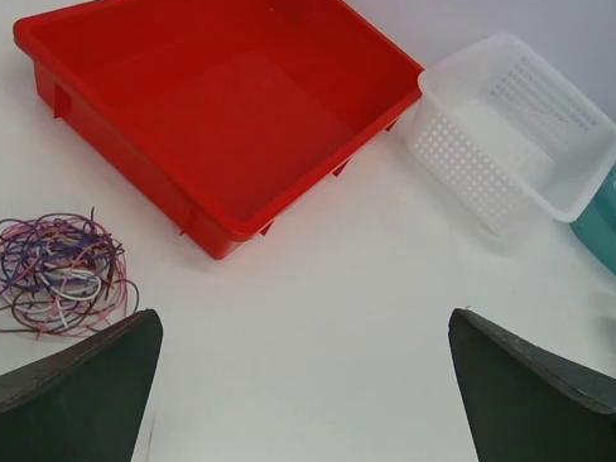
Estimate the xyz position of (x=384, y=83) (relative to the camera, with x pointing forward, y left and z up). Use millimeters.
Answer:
(741, -109, 215)

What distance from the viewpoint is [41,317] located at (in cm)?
39.1

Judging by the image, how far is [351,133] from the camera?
0.681 meters

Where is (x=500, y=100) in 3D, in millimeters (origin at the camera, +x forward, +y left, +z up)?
(902, -343, 233)

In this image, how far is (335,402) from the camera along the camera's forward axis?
45.5cm

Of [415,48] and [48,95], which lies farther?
[415,48]

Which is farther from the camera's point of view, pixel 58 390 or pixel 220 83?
pixel 220 83

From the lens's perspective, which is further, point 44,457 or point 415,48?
point 415,48

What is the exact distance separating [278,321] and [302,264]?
0.251ft

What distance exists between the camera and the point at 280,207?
0.467 metres

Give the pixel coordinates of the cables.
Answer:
(57,274)

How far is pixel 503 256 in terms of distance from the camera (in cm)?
67.2

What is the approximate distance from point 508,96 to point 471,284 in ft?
1.447

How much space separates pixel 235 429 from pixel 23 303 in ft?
0.664

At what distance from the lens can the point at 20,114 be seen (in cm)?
51.0

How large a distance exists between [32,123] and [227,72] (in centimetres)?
25.1

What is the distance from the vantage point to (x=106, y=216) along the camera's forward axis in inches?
18.71

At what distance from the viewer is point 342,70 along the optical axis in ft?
2.496
